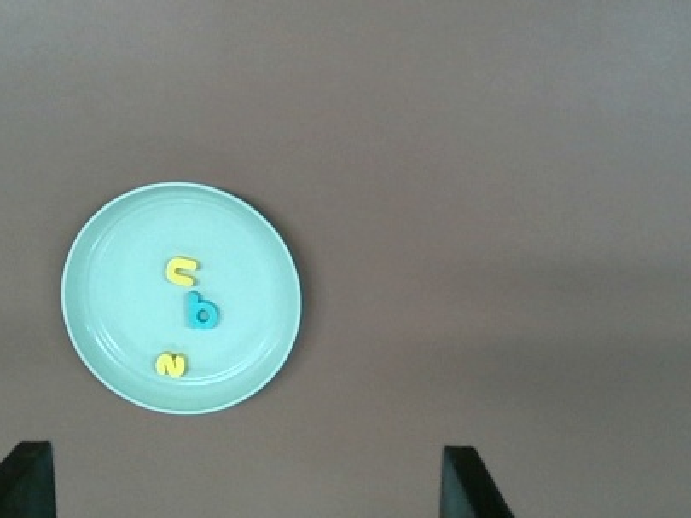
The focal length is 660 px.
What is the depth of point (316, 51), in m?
0.532
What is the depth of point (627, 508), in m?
0.592
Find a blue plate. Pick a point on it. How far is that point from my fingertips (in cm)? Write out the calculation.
Where the fingertips would meet: at (254, 460), depth ≈ 16.4 cm
Blue plate: at (227, 316), depth ≈ 56.6 cm
Ahead = object depth − fingertip depth = 56.6 − 16.4 = 40.2 cm
Right of the fingertips ≈ -4.9 cm
Down from the fingertips ≈ 2.2 cm
Distance = √(ahead² + right² + down²) = √(40.2² + (-4.9)² + 2.2²) = 40.6 cm
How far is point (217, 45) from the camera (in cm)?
53.3
